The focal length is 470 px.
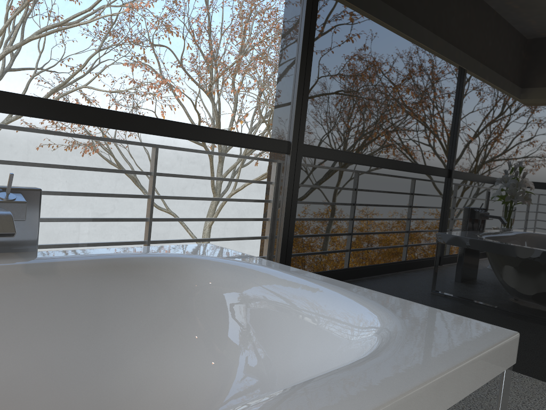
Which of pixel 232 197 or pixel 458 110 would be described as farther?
pixel 232 197

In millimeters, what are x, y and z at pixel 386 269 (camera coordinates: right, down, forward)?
(685, 418, 2846)

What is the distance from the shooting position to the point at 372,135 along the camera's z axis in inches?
116

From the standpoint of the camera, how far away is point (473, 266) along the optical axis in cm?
249

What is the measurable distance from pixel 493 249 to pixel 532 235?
0.20 metres

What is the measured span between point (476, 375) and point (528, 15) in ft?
6.59

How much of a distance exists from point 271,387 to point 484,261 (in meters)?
1.49

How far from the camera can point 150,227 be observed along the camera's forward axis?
5777 mm

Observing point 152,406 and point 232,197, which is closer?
point 152,406

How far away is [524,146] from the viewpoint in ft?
7.66

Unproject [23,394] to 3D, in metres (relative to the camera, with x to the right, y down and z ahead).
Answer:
(-0.71, 0.55, 1.34)

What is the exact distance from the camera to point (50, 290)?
1476 millimetres

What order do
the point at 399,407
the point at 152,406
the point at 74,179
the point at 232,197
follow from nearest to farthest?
the point at 399,407 < the point at 152,406 < the point at 74,179 < the point at 232,197

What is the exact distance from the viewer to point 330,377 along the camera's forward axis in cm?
85

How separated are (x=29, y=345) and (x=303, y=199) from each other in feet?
7.16

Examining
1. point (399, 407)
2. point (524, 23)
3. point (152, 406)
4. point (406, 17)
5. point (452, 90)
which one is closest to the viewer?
point (399, 407)

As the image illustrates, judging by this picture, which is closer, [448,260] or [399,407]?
[399,407]

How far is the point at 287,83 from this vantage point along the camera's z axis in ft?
25.0

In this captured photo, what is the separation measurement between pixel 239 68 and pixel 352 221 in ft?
47.8

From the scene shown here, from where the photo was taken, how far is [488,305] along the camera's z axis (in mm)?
2433

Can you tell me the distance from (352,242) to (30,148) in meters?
2.48

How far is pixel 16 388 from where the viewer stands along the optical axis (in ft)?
4.37

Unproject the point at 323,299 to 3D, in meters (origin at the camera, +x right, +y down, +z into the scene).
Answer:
(0.16, 0.31, 1.49)
